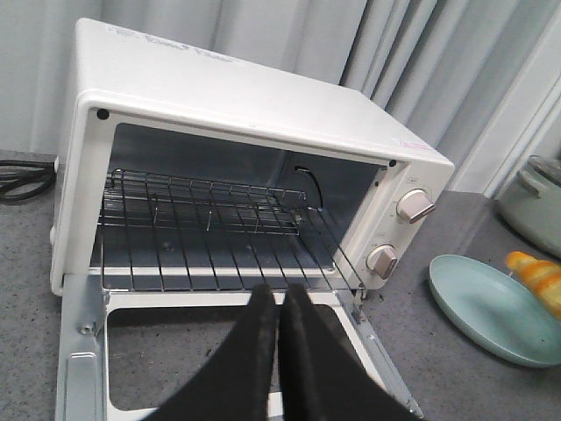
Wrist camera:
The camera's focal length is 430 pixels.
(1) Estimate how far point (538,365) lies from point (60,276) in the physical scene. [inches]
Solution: 20.6 inches
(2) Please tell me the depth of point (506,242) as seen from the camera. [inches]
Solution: Roughly 32.4 inches.
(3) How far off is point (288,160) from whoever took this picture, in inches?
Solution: Maybe 23.3 inches.
